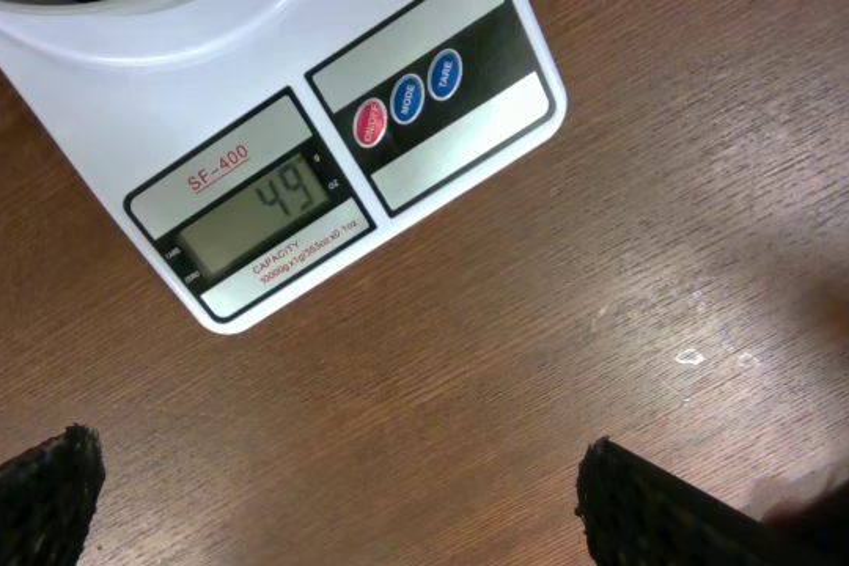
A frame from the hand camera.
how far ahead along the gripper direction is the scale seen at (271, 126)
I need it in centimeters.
10.2 centimeters
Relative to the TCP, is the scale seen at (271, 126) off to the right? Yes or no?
no
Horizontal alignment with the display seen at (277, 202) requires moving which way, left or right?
left
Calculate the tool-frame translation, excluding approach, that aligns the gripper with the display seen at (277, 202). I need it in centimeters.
2.4 centimeters to the left, then 2.0 centimeters up
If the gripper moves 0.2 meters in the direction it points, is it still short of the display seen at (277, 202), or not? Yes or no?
no
